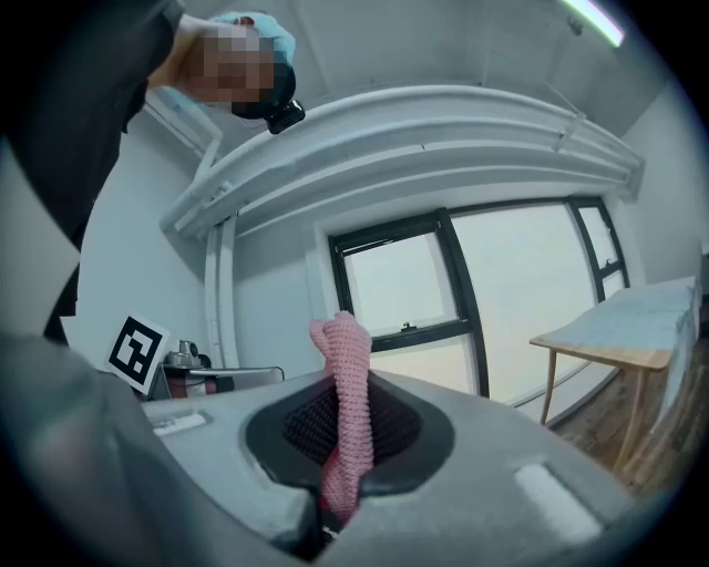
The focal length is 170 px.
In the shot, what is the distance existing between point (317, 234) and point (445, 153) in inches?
40.72

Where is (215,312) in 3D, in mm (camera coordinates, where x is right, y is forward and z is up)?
(-929, 906, -193)

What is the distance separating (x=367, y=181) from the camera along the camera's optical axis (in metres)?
1.035

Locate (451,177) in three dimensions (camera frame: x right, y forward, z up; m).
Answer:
(0.645, 0.918, 0.715)

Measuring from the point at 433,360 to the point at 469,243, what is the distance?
3.076 feet

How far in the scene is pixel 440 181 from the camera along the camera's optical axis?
932 millimetres

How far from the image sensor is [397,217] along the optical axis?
1209mm

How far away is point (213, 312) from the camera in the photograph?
35.71 inches

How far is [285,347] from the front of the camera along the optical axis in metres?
0.993

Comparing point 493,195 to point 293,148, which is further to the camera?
point 493,195

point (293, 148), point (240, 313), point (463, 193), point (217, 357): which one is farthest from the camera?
point (240, 313)

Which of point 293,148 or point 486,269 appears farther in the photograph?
point 486,269

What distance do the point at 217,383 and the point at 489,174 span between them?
5.116 feet

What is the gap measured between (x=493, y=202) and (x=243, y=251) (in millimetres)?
2136

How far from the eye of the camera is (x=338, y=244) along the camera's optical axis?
130.8cm

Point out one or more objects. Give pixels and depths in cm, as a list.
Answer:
- cloth [340,371]: 8.4 cm

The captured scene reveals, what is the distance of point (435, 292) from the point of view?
46.36 inches

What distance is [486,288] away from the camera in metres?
1.048
